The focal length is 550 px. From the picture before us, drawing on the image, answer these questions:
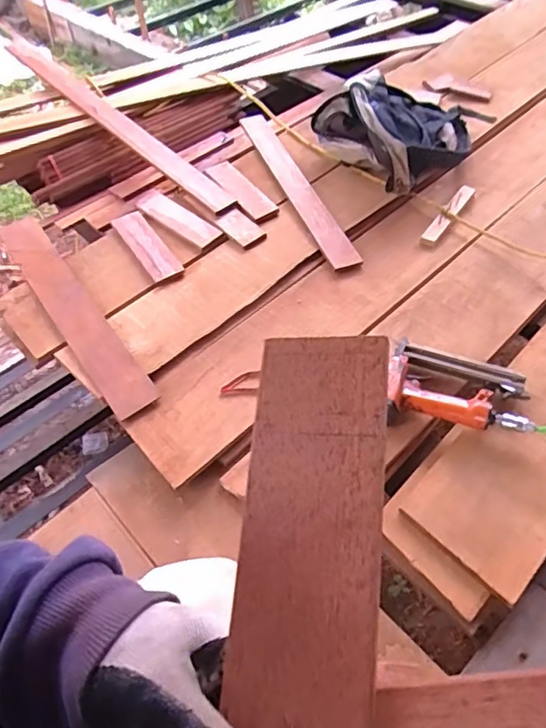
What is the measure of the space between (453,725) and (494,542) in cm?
57.1

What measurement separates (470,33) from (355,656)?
6.551 feet

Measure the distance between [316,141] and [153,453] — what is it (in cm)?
87.0

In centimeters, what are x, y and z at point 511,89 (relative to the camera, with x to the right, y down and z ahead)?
(67.3, -77.3, 151.0)

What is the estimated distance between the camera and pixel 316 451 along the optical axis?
0.862 ft

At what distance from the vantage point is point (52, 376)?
1.681 metres

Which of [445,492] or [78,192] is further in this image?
[78,192]

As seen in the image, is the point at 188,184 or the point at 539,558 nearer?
the point at 539,558

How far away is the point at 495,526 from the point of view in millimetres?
751

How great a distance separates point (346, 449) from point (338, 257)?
2.934 ft

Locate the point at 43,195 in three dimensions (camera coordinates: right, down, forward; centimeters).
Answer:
(-55.7, -41.0, 134.2)

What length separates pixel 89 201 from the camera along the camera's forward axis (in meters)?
1.356

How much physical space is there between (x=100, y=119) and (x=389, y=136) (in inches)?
29.96

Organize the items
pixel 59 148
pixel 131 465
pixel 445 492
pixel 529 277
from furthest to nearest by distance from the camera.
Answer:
pixel 59 148, pixel 529 277, pixel 131 465, pixel 445 492

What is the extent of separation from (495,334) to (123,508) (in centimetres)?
69.5

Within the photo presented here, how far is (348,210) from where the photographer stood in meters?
1.227

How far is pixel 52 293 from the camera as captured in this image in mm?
1075

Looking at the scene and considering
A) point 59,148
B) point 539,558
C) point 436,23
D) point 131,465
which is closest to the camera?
point 539,558

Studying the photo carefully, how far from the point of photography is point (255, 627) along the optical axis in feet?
0.813

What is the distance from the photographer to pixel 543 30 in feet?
5.618

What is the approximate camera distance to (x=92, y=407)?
1478 mm

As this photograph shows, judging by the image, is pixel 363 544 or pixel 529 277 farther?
pixel 529 277

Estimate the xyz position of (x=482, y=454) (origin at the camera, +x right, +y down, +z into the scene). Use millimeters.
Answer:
(321, 138, 840)
